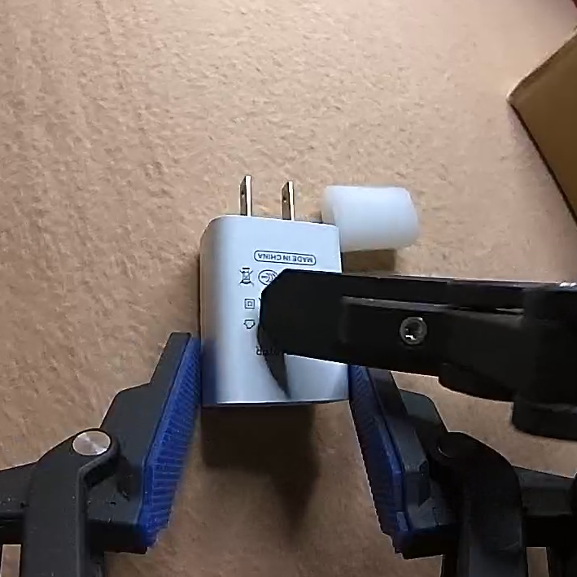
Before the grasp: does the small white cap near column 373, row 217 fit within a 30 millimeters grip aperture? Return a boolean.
True
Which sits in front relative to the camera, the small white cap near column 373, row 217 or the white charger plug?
Closer: the white charger plug
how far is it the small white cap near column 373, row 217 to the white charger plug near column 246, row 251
That's roughly 50 millimeters.
